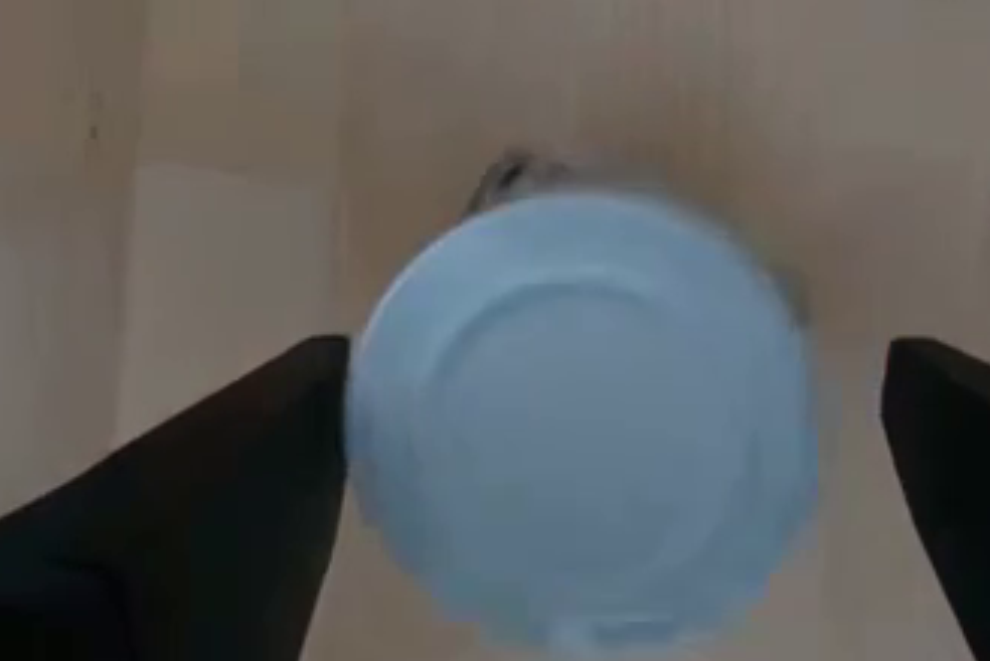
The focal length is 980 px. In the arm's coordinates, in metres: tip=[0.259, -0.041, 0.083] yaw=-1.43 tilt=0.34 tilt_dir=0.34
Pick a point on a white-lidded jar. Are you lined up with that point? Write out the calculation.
White-lidded jar: pixel (584, 421)
Where the gripper would land: (625, 378)
Offset right in the picture ~ -0.004 m
Offset up in the picture ~ 0.000 m
Picture right, in the arm's axes = (cos(yaw), sin(yaw)) = (cos(-1.43), sin(-1.43)) = (0.140, -0.990)
Picture up, in the arm's axes = (-sin(yaw), cos(yaw)) = (0.990, 0.140)
Move = offset right * picture right + offset up * picture up = -0.004 * (0.140, -0.990) + 0.000 * (0.990, 0.140) = (-0.001, 0.004) m
Goal = tip + move = (0.259, -0.041) + (-0.001, 0.004) = (0.258, -0.037) m
Length of the move = sqrt((-0.001)**2 + 0.004**2) = 0.004 m
Lined up (within 0.02 m)? 0.004 < 0.02, so yes
